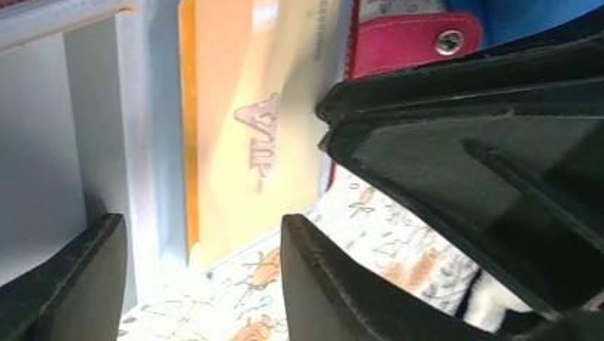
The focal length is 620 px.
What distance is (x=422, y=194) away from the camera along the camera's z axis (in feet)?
0.565

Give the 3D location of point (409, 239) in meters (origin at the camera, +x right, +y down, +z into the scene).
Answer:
(0.054, 0.035, 0.331)

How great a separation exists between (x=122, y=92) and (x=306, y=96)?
6.5cm

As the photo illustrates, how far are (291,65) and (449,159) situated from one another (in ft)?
0.159

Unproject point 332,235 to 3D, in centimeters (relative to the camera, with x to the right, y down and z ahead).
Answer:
(1.1, 2.7, 26.4)

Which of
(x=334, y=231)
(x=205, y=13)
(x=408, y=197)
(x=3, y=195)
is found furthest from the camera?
(x=334, y=231)

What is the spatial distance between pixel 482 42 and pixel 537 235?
0.098 m

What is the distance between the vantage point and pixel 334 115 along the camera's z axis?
0.179 metres

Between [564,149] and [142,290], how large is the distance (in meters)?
0.115

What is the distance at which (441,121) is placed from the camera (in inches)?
6.26

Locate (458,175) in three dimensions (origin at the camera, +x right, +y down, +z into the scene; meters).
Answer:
(0.040, 0.001, 0.168)

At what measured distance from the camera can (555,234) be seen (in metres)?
0.177

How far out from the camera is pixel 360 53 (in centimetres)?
21.4

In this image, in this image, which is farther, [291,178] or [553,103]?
[291,178]

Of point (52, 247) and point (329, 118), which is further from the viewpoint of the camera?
point (329, 118)

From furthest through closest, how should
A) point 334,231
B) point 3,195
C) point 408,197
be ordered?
point 334,231 → point 408,197 → point 3,195

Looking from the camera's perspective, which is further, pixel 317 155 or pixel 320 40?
pixel 317 155

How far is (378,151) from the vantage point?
0.541ft

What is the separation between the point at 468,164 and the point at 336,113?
38 millimetres

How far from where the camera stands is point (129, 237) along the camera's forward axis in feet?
0.502

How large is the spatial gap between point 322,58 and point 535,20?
104 millimetres

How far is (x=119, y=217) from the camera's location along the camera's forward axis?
136 millimetres

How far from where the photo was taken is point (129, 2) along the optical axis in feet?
0.404
